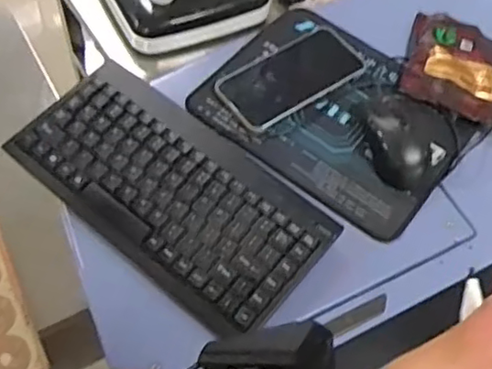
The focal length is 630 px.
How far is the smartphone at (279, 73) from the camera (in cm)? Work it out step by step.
Edge pixels: (230, 111), (347, 43)
Actual span across the line of sight ≈ 14.6 cm
Apparent span = √((347 − 230)² + (111 − 43)²) = 135 px
Depth = focal length × actual span ÷ apparent span = 630 × 14.6 ÷ 135 = 68.1 cm
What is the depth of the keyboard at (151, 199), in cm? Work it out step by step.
Edge pixels: (62, 96), (291, 289)
Actual span across the line of sight ≈ 27.7 cm
Apparent span = √((291 − 62)² + (289 − 96)²) = 299 px
Depth = focal length × actual span ÷ apparent span = 630 × 27.7 ÷ 299 = 58.4 cm
